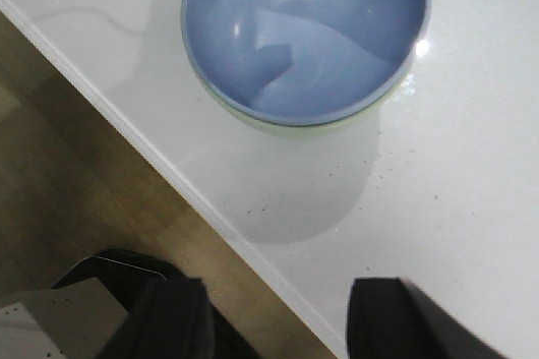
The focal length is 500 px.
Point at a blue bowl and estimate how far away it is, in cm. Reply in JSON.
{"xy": [303, 36], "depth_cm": 33.1}
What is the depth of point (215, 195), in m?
0.325
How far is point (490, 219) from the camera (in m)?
0.307
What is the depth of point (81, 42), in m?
0.366
